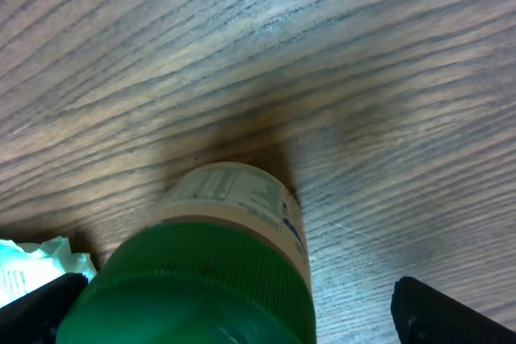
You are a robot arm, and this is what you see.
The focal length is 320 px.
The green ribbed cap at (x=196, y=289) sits 3.2 centimeters from the gripper's fingertips.
